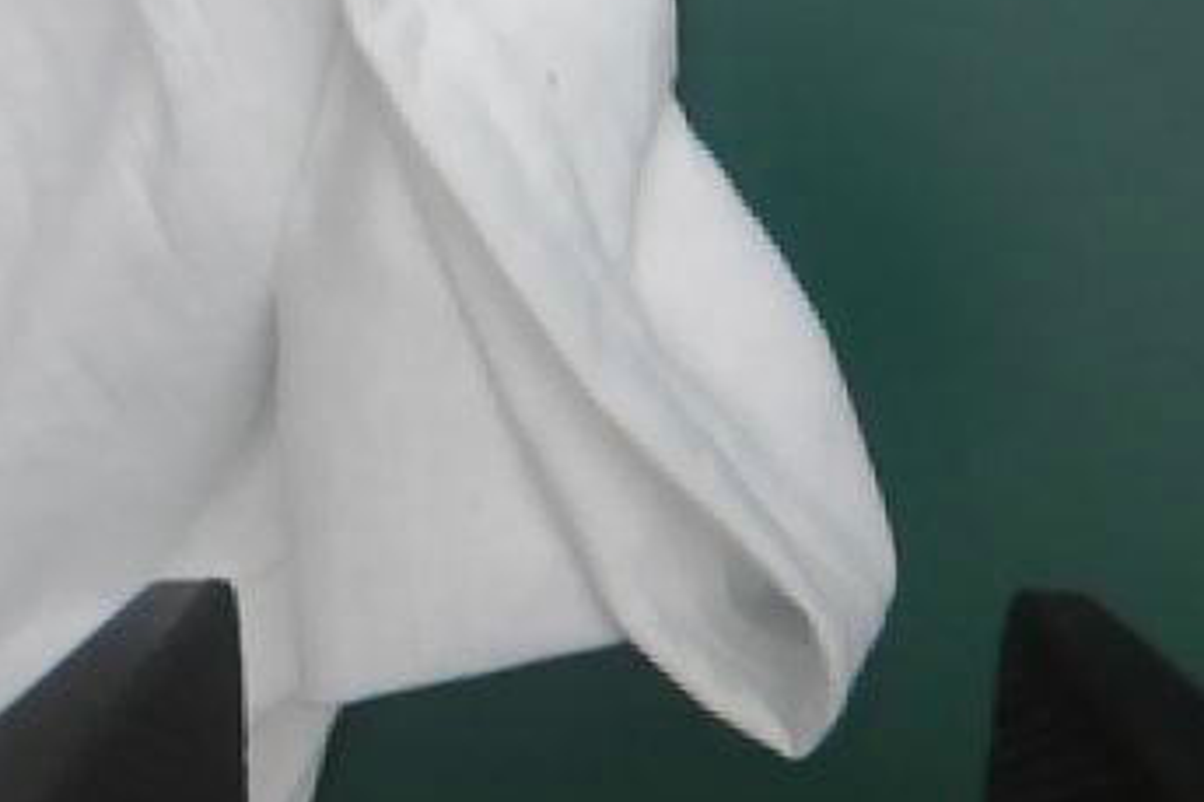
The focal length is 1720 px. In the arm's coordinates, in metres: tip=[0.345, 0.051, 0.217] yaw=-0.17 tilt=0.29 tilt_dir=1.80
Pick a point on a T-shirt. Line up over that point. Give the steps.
T-shirt: at (708, 513)
Going straight down, the gripper lands at: (699, 417)
Error right in the image ≈ 0.001 m
Error up in the image ≈ -0.014 m
Image right, in the arm's axes = (cos(yaw), sin(yaw)) = (cos(-0.17), sin(-0.17)) = (0.986, -0.169)
Image up, in the arm's axes = (-sin(yaw), cos(yaw)) = (0.169, 0.986)
Move = error right × image right + error up × image up = 0.001 × (0.986, -0.169) + (-0.014) × (0.169, 0.986) = (-0.001, -0.014) m
Goal = tip + move = (0.345, 0.051) + (-0.001, -0.014) = (0.344, 0.037) m
Distance to move = √((-0.001)² + (-0.014)²) = 0.014 m
Lined up already (within 0.02 m)? 0.014 < 0.02, so yes
